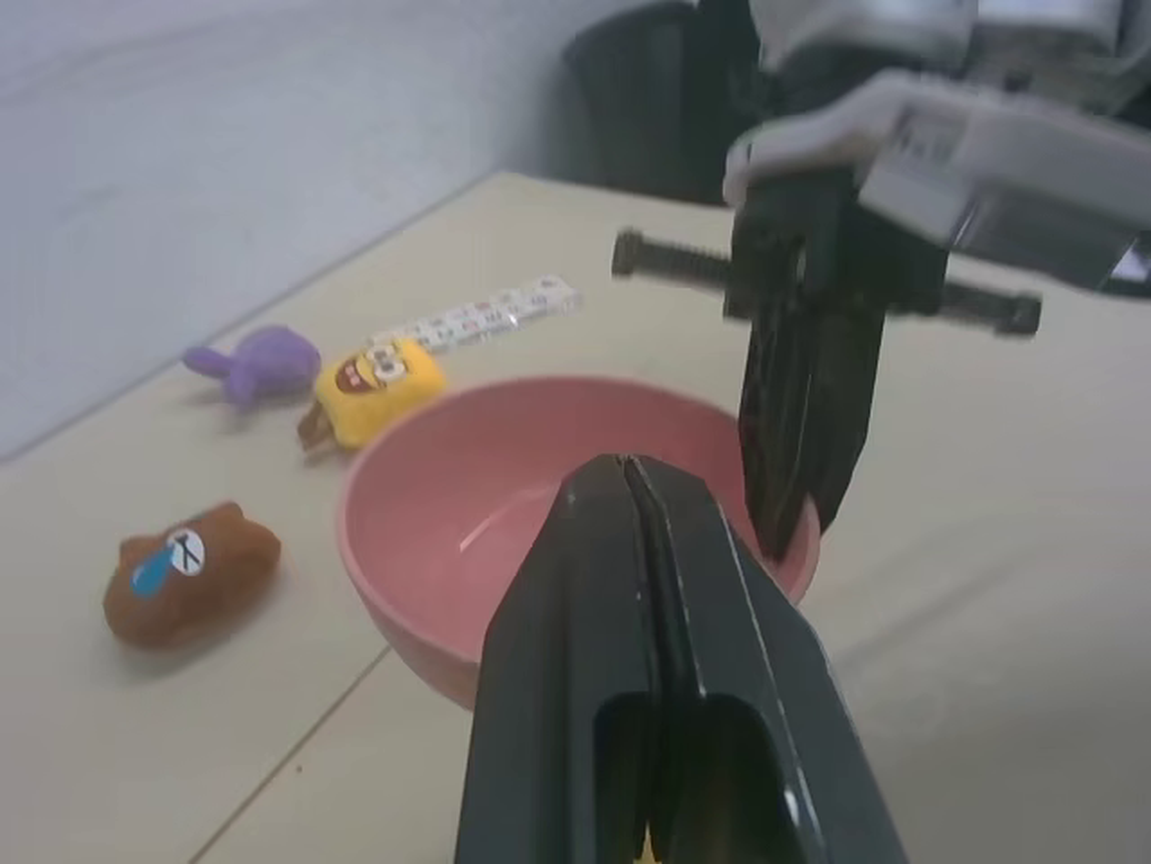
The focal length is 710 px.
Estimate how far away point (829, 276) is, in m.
0.16
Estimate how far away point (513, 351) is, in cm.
61.6
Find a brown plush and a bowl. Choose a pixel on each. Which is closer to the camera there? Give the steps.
Brown plush: pixel (186, 580), depth ≈ 38.1 cm
Bowl: pixel (457, 526), depth ≈ 20.8 cm
Compare the depths: 20.8 < 38.1
Closer: bowl
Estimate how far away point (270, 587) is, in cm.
42.9
